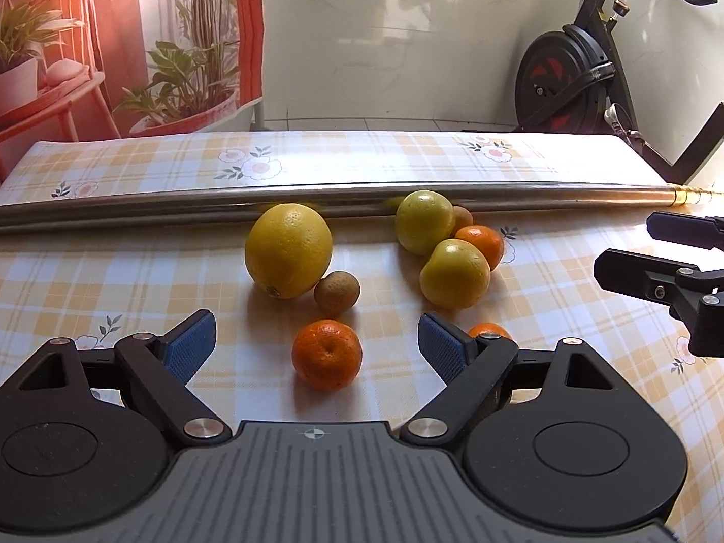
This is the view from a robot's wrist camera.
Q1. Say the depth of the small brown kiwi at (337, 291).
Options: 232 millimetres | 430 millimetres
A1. 232 millimetres

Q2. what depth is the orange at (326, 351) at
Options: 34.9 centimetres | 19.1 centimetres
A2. 19.1 centimetres

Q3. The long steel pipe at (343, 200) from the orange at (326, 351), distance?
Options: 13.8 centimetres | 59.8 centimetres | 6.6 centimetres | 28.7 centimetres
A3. 13.8 centimetres

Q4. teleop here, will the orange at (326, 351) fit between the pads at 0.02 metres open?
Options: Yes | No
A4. No

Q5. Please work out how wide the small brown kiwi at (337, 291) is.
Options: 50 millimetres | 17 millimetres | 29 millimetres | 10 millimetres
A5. 29 millimetres

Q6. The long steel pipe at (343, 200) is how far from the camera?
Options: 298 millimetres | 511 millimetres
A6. 298 millimetres

